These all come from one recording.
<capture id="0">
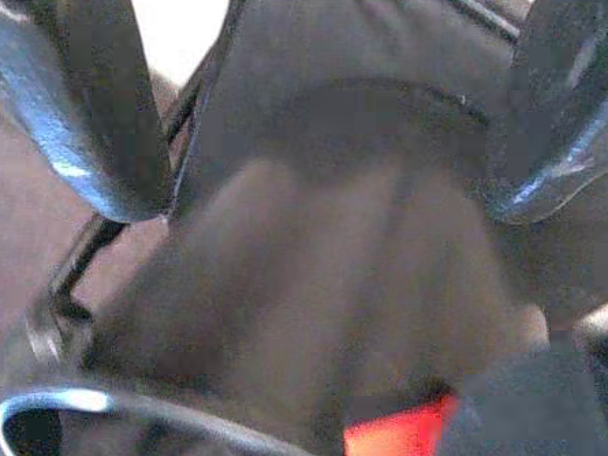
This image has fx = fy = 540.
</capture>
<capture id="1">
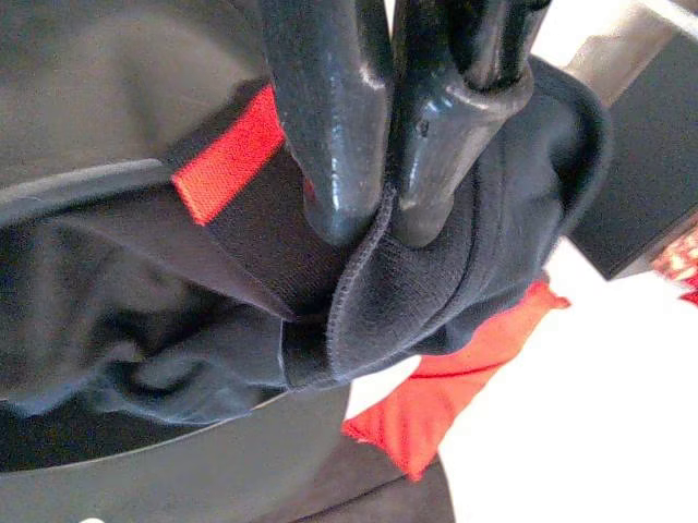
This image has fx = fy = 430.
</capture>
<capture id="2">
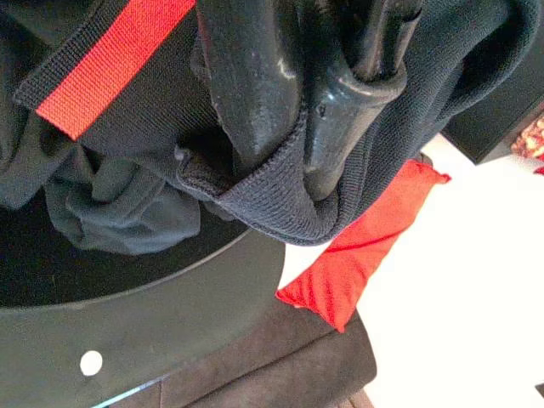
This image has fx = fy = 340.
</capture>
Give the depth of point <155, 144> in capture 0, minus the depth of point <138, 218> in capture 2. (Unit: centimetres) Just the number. -8.8
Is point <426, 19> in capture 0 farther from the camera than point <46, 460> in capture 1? yes
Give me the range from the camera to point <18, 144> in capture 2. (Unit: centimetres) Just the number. 12.7
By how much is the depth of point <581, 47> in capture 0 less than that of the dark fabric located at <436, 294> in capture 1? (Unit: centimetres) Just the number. 3.3
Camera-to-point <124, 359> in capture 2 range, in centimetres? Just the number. 30.4
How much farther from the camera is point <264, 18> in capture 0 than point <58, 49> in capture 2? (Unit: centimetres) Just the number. 27.5
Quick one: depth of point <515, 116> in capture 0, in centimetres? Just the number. 9.0
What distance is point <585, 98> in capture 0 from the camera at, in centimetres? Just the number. 6.8
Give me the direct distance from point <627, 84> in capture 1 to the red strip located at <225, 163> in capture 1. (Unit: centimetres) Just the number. 110.0
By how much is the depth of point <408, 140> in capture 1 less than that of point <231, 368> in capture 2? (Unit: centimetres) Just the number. 75.2
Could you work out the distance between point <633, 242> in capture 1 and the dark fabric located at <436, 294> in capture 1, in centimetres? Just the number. 104.0
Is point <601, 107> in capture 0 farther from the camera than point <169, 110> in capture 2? no
